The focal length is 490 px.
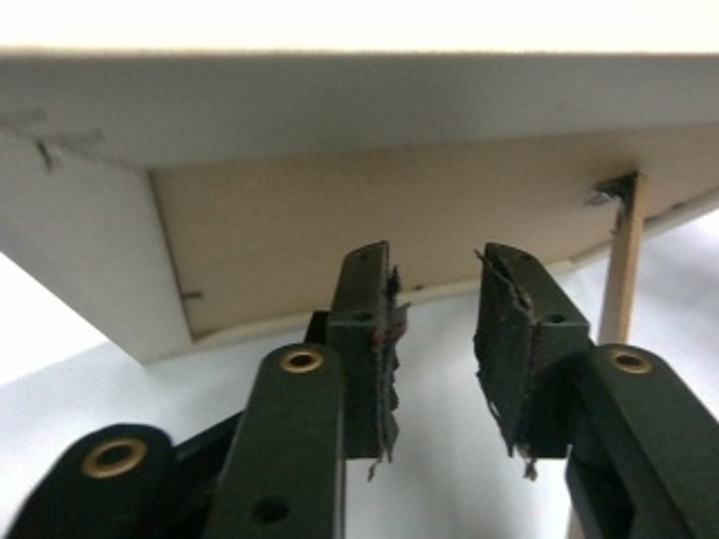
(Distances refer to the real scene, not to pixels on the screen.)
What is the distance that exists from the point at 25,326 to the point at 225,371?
0.090 m

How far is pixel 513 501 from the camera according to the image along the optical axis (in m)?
0.203

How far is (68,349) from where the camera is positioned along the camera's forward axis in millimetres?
221

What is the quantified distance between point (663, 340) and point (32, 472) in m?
0.313

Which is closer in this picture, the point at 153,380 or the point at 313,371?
the point at 313,371

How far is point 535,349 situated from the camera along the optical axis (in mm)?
75

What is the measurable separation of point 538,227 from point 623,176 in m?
0.044

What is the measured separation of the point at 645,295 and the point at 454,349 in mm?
141

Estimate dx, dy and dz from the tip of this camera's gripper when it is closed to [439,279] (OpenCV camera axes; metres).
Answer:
(0.022, -0.003, 0.123)

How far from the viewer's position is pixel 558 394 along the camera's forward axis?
0.249ft

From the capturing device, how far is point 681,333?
0.913 feet

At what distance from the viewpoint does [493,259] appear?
9.8cm

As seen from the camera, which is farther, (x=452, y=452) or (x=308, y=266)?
(x=452, y=452)

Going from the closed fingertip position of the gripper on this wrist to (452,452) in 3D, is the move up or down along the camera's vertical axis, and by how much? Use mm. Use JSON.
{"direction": "down", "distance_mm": 74}

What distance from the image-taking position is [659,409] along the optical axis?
58mm

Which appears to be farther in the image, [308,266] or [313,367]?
[308,266]

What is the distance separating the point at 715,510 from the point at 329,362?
1.91 inches

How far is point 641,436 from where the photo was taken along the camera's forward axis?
5.4 cm

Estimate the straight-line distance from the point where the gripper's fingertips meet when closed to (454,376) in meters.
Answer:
0.138

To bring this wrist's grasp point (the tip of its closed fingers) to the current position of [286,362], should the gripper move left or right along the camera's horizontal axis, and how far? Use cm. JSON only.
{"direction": "left", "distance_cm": 2.8}

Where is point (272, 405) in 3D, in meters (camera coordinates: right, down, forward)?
(-0.011, 0.018, 0.064)

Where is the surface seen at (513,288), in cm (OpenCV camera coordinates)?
(2.8, 0.3, 8.6)

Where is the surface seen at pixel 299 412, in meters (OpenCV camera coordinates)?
(-0.008, 0.018, 0.063)

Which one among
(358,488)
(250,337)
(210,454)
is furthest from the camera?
(250,337)

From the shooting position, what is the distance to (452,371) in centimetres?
24.0

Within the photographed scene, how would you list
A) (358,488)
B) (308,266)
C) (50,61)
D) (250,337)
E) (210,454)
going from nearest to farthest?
(50,61)
(210,454)
(308,266)
(358,488)
(250,337)

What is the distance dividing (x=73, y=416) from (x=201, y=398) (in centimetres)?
4.9
